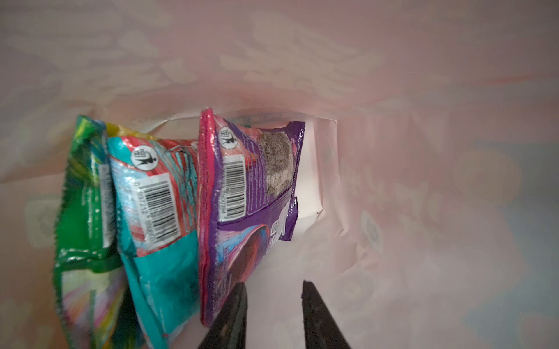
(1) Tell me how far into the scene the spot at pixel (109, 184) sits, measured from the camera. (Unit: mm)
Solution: 97 mm.
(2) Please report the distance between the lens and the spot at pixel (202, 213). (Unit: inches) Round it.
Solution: 4 in.
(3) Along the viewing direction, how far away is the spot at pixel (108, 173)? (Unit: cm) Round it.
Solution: 10 cm.
